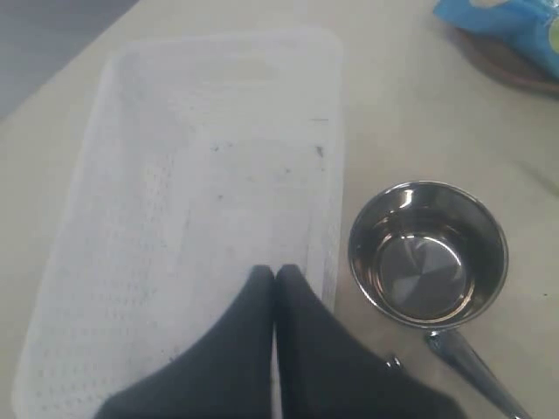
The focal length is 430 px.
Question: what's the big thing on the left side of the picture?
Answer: it's a white plastic basket or bin with small holes in its sides.

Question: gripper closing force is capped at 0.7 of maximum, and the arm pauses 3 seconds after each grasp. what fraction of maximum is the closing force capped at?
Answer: the closing force is capped at 0.7 of maximum.

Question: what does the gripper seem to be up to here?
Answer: probably moving kitchen items to or from a bin

Question: I'd like to know which is nearer the camera: the small reddish-brown plate at (x=499, y=65) or the surface at (x=547, y=329). Tell me briefly.
Answer: The surface at (x=547, y=329) is closest.

Question: Is the surface at (x=404, y=234) nearer the camera than the surface at (x=24, y=98), or is it the reverse? Tell me briefly.
Answer: That's the surface at (x=404, y=234).

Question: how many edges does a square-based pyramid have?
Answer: eight edges

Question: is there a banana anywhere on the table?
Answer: no, there's no banana in view.

Question: From the camera, how far is the cup at (x=427, y=254) in inches? Tell me briefly.
Answer: The depth is 9.8 inches.

